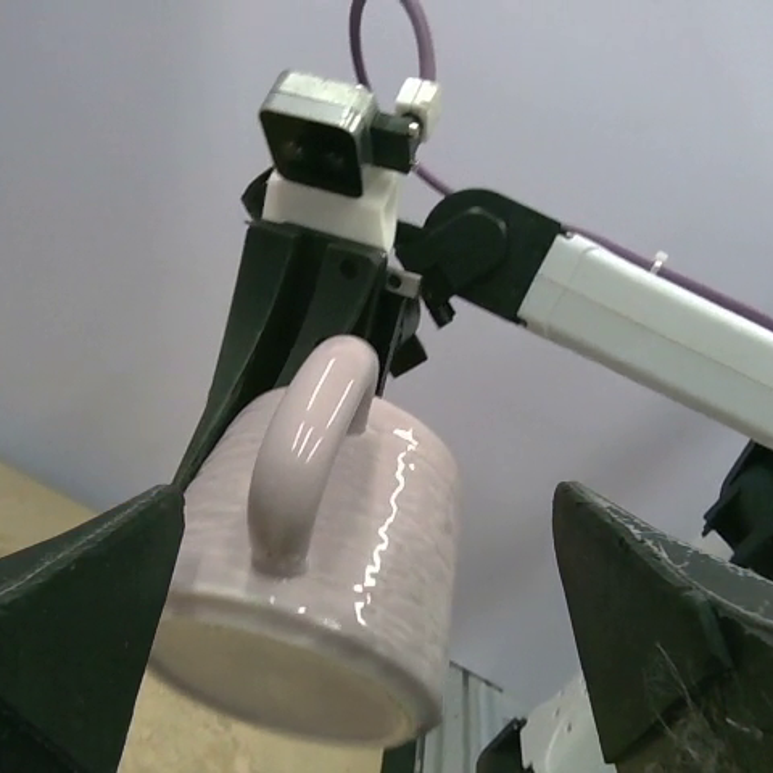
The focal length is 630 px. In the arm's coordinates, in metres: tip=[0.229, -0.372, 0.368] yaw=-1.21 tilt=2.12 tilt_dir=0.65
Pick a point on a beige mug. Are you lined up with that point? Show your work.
Beige mug: pixel (305, 624)
Going straight down, the gripper lands at: (316, 597)
Offset right in the picture ≈ 0.000 m
Offset up in the picture ≈ -0.004 m
Picture right, in the arm's axes = (cos(yaw), sin(yaw)) = (cos(-1.21), sin(-1.21)) = (0.353, -0.936)
Picture up, in the arm's axes = (-sin(yaw), cos(yaw)) = (0.936, 0.353)
Move = offset right × picture right + offset up × picture up = 0.000 × (0.353, -0.936) + (-0.004) × (0.936, 0.353) = (-0.004, -0.001) m
Goal = tip + move = (0.229, -0.372) + (-0.004, -0.001) = (0.225, -0.373) m
Length of the move = √((-0.004)² + (-0.001)²) = 0.004 m
Lined up (within 0.02 m)? 0.004 < 0.02, so yes
